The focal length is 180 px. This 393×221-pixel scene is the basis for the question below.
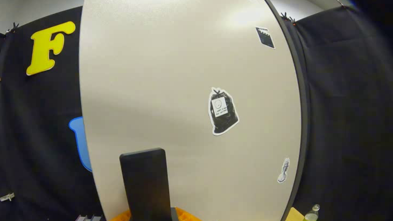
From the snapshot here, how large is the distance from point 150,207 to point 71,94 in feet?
2.289

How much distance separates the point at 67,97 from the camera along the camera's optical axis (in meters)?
0.581

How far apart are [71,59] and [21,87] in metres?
0.295

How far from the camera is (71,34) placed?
1.931 ft

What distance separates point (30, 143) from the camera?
0.492m

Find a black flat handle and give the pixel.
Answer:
[147,183]

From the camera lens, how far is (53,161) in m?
0.521

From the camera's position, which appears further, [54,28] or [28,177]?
[54,28]

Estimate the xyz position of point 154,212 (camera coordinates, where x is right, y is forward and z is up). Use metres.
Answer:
(-0.025, 0.098, -0.078)

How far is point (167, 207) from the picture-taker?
4.06 inches

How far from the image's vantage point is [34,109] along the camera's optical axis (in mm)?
528

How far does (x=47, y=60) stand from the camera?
55.1cm

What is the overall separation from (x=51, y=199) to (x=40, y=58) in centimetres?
76.0

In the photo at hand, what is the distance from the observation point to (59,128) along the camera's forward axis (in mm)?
561

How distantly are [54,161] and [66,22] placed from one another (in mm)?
759

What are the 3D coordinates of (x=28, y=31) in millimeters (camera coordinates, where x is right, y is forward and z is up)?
(-810, 513, 551)

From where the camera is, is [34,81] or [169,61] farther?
[34,81]
